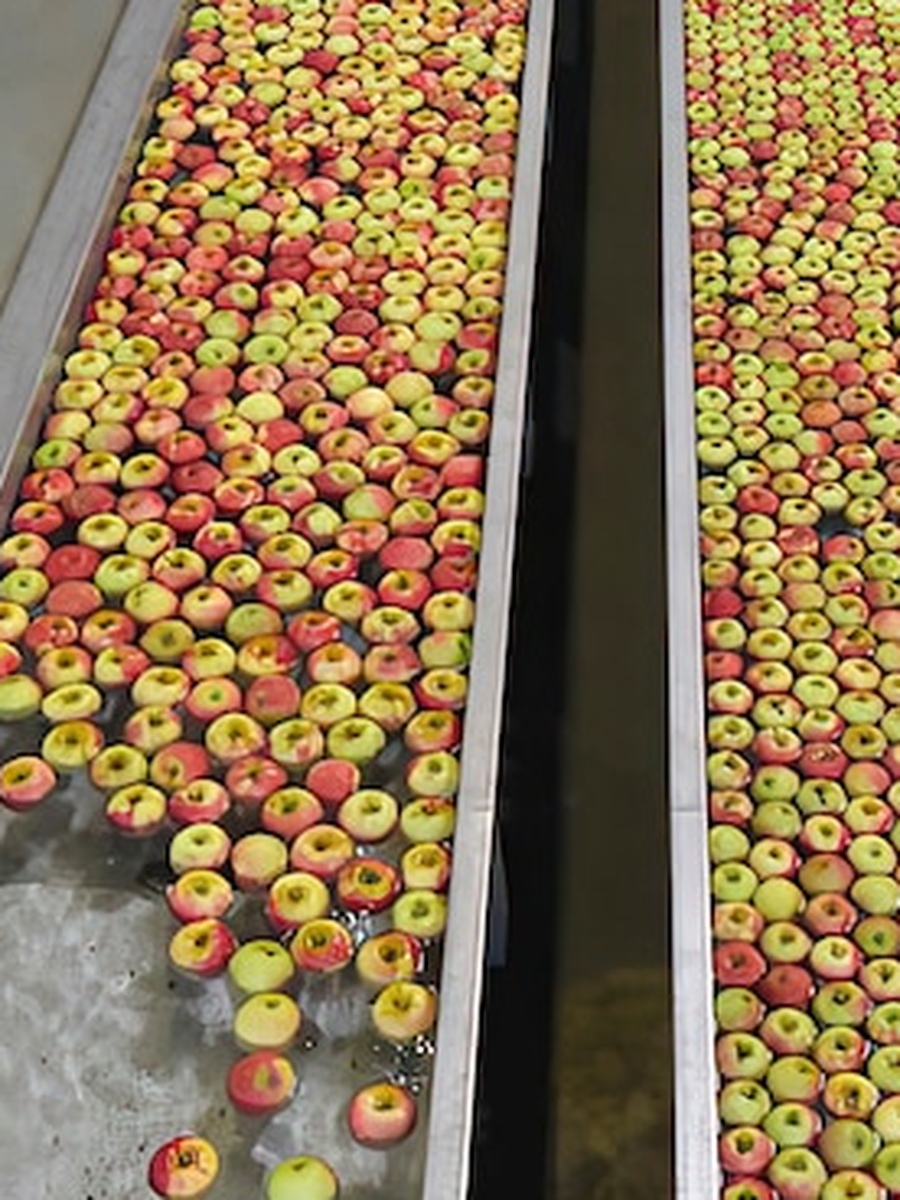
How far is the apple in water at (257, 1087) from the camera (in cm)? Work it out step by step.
Opposite edges: (226, 1082), (296, 1082)
Actual size ~ 8.4 cm
Size in pixels = 296 - 226 = 70 px
Focal length ~ 1950 px
Depth = focal length * actual size / size in pixels = 1950 * 8.4 / 70 = 234.0 cm
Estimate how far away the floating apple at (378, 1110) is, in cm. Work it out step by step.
Opposite edges: (346, 1114), (417, 1114)
Actual size ~ 8.4 cm
Size in pixels = 417 - 346 = 71 px
Depth = focal length * actual size / size in pixels = 1950 * 8.4 / 71 = 230.7 cm
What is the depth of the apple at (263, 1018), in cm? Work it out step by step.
Opposite edges: (232, 1022), (301, 1022)
Actual size ~ 8.5 cm
Size in pixels = 301 - 232 = 69 px
Depth = focal length * actual size / size in pixels = 1950 * 8.5 / 69 = 240.2 cm
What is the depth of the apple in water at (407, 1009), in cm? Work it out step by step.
Opposite edges: (370, 1013), (435, 1013)
Actual size ~ 8.1 cm
Size in pixels = 435 - 370 = 65 px
Depth = focal length * actual size / size in pixels = 1950 * 8.1 / 65 = 243.0 cm
